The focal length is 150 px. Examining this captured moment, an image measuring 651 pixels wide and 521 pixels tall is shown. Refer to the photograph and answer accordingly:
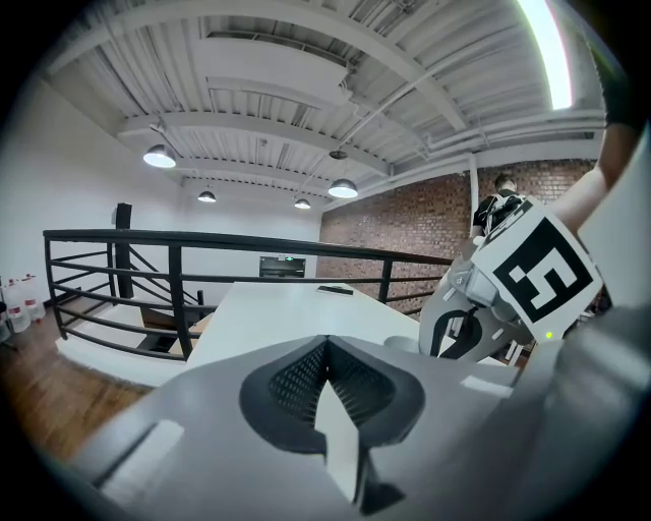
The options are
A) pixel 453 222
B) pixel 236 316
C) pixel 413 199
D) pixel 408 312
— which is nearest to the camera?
pixel 236 316

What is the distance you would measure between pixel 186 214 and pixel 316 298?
6239 millimetres

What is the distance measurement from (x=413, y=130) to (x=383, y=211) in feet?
6.011

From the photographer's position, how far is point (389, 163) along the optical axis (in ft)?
9.918

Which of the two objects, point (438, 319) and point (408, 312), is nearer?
point (438, 319)

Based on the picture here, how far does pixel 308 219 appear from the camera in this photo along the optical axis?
5993mm

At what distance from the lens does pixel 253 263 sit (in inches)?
207.92

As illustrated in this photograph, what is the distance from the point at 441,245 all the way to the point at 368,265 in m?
1.900

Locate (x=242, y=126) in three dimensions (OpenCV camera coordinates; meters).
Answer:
(-1.330, -2.170, 1.837)

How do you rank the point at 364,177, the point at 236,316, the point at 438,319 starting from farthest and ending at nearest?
the point at 364,177
the point at 236,316
the point at 438,319

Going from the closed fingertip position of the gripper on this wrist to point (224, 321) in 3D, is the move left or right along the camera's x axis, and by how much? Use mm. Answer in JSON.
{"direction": "left", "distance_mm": 264}

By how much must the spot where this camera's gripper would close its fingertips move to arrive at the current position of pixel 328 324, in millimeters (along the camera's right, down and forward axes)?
(1, 123, 296)

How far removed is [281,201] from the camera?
542.5cm

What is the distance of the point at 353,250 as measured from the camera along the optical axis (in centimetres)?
100.2

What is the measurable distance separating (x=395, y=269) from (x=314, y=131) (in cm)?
310.0

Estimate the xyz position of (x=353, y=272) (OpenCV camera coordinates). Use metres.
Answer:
(0.833, 0.345, 4.398)

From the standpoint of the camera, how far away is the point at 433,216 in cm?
226.4

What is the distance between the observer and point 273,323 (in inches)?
14.79

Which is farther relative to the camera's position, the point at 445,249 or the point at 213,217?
the point at 213,217

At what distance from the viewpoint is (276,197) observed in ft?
17.441

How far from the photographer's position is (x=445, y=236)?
2.092 metres

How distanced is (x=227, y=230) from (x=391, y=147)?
540.0 centimetres

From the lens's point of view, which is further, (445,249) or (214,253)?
(214,253)

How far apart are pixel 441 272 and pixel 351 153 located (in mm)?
2735

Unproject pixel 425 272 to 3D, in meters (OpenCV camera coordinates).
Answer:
(1.766, 0.208, 2.402)

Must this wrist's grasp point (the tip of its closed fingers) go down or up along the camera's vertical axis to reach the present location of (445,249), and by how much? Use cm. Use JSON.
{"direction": "up", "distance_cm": 22.3}

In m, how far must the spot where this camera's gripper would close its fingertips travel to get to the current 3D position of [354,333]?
0.299
